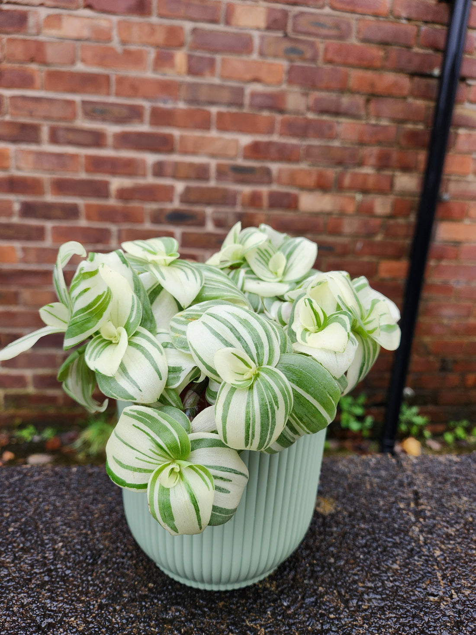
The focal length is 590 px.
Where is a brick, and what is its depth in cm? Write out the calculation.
Position in the image: (40, 52)
Endpoints: (5, 49), (75, 54)
Apparent size = √((75 − 5)² + (54 − 49)²) = 70 px
True size ≈ 20.2 cm
Distance from the camera = focal length × true size / apparent size = 590 × 20.2 / 70 = 170.3 cm
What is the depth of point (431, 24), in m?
1.781
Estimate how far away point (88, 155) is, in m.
1.764
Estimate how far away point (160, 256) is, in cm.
108.4
